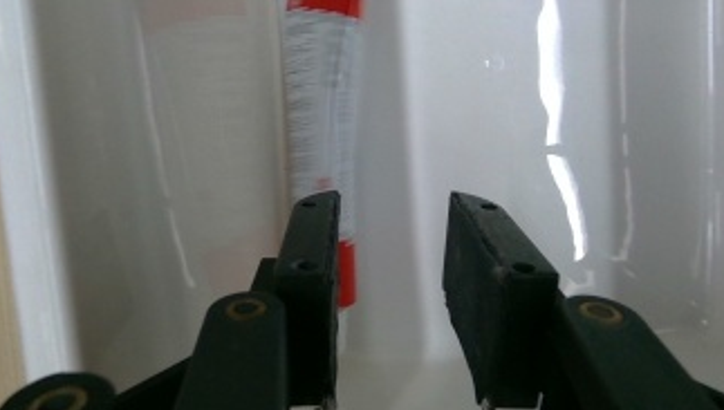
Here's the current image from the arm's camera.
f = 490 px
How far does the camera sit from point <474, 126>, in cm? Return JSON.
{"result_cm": 18.5}
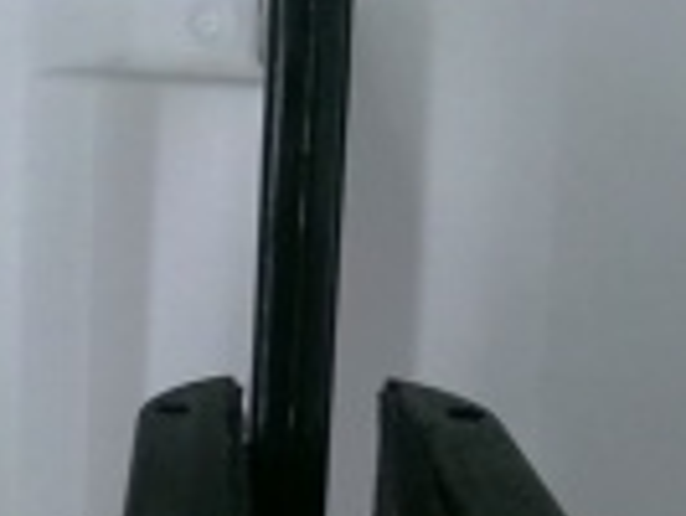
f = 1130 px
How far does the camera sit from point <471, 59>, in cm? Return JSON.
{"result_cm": 14.1}
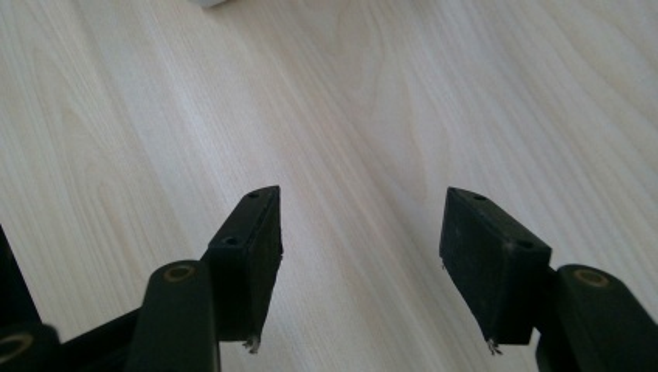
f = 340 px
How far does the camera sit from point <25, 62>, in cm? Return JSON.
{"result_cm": 20.8}
